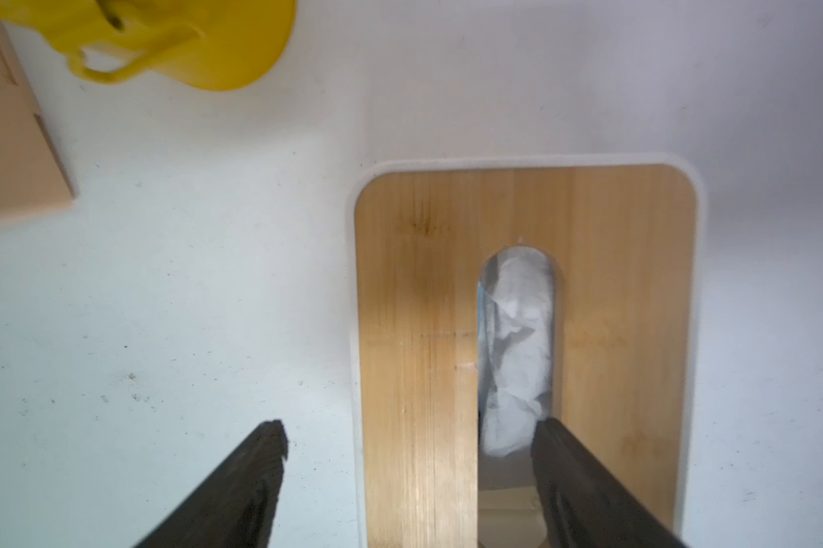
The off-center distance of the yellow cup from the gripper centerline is 0.072 meters to the left.
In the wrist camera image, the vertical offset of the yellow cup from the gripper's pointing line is 0.102 meters up.
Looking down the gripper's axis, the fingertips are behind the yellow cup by 0.069 meters.
